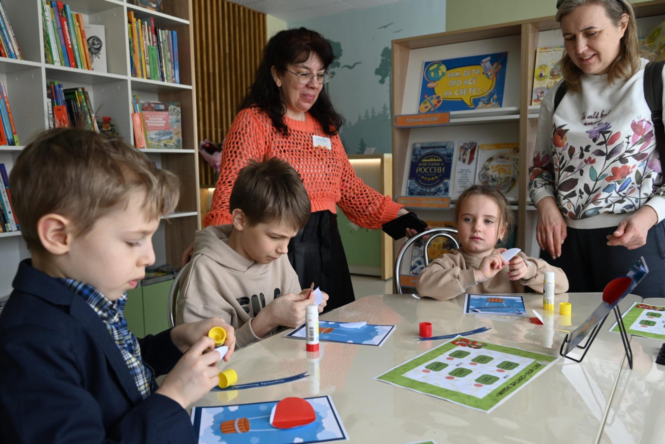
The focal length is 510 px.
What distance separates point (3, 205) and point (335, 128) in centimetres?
185

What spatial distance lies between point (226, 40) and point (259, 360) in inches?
221

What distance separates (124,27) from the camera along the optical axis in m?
3.11

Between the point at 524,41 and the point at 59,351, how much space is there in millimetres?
2878

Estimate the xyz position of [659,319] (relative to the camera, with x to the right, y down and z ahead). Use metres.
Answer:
(0.90, 0.27, 1.42)

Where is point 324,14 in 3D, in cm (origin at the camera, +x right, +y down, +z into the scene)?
(-11, -270, 665)

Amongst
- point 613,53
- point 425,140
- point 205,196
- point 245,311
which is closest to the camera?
point 245,311

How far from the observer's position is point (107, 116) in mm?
3225

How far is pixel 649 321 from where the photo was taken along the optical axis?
4.59ft

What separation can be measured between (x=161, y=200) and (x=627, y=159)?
5.30 feet

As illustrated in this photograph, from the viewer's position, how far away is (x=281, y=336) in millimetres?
1319

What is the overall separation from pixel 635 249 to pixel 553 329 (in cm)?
66

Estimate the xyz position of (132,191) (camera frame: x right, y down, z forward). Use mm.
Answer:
(-310, -47, 792)

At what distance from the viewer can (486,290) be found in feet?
6.39

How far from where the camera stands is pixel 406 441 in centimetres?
78

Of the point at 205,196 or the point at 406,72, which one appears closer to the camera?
the point at 406,72

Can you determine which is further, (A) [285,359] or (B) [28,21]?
(B) [28,21]

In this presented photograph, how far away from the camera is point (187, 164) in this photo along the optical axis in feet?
11.8

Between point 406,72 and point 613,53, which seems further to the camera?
point 406,72

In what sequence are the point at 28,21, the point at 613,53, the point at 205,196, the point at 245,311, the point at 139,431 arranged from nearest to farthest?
the point at 139,431
the point at 245,311
the point at 613,53
the point at 28,21
the point at 205,196

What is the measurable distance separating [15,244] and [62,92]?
918 millimetres

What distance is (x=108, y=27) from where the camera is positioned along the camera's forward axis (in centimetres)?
316

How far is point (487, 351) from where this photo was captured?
45.9 inches
